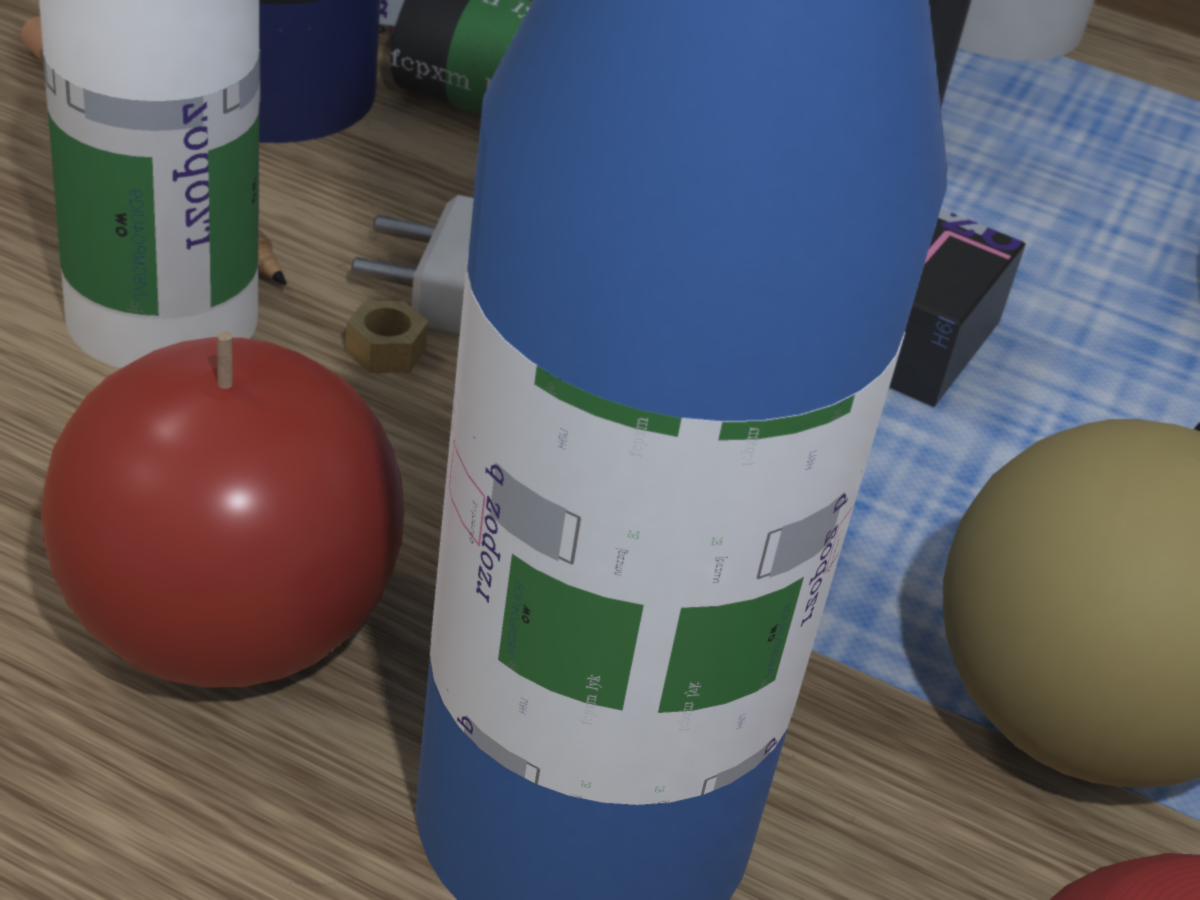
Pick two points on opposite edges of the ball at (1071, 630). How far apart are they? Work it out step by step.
Real size ≈ 6.1 cm
Edges: (1071, 428), (1071, 775)
Apparent size = 775 - 428 = 347 px
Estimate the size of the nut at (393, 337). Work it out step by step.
Real size ≈ 1.8 cm
Edges: (346, 337), (426, 337)
Apparent size = 426 - 346 = 80 px
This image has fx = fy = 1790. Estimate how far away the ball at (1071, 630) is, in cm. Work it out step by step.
Depth = focal length * real size / apparent size = 1790 * 6.1 / 347 = 31.5 cm
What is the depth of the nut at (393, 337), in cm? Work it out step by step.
Depth = focal length * real size / apparent size = 1790 * 1.8 / 80 = 40.3 cm
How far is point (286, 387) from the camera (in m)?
0.305
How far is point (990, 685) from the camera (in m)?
0.314
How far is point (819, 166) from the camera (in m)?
0.203
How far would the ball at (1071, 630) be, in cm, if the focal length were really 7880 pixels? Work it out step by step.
Depth = focal length * real size / apparent size = 7880 * 6.1 / 347 = 138.5 cm
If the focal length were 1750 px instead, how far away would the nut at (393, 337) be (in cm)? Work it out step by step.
Depth = focal length * real size / apparent size = 1750 * 1.8 / 80 = 39.4 cm
